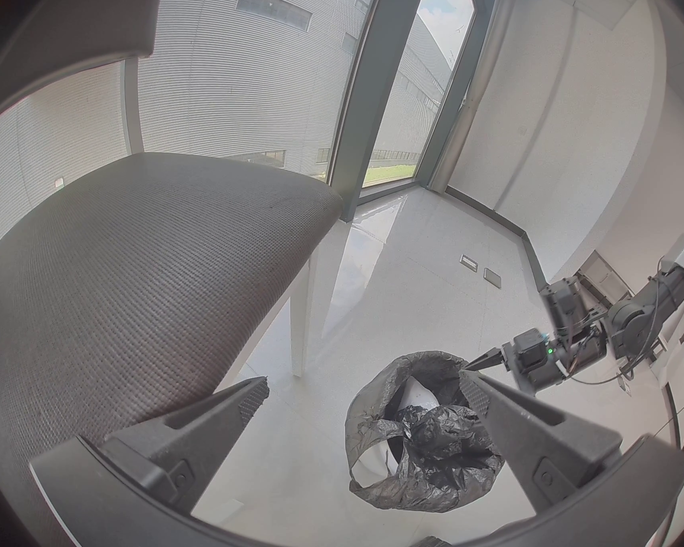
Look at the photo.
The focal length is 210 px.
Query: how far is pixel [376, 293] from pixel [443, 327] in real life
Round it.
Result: Roughly 11 inches.
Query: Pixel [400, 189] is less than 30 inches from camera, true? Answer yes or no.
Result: no
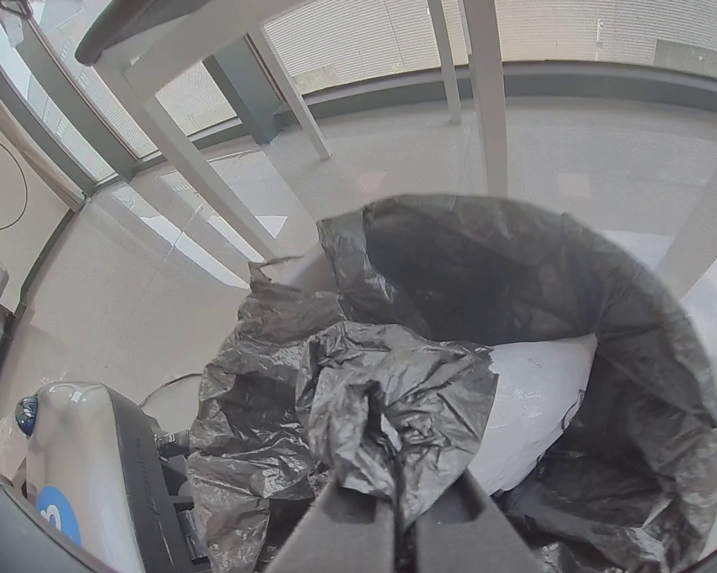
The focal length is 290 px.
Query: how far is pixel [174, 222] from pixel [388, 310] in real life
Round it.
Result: Roughly 38 inches.
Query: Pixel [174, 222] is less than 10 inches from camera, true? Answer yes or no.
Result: no
